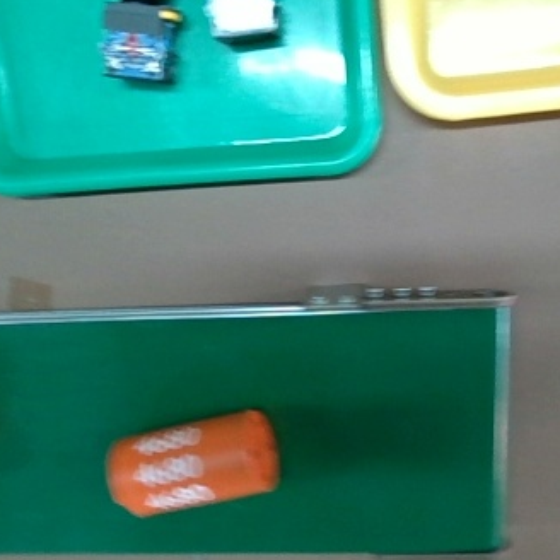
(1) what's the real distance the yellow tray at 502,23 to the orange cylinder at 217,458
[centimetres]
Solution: Approx. 29.3 cm.
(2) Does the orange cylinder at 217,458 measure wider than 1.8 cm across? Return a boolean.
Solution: True
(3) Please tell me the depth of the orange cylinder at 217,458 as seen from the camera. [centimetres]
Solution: Approx. 34.9 cm.
